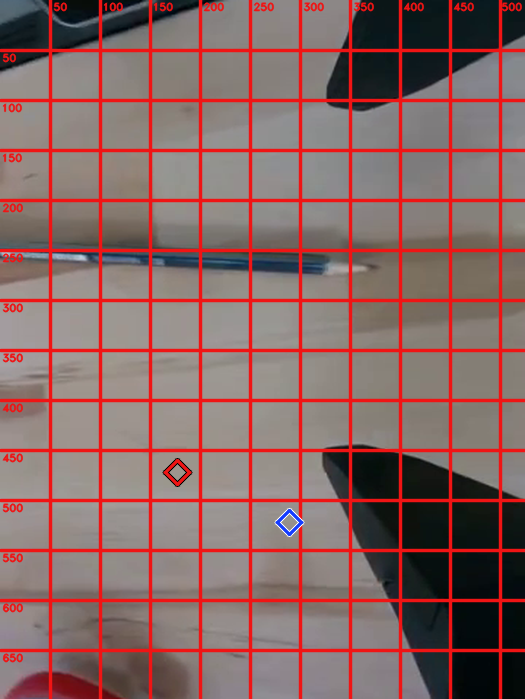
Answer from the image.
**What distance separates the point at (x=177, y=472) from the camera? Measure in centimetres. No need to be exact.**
Approximately 18 centimeters.

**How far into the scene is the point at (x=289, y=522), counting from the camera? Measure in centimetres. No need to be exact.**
17 centimeters or so.

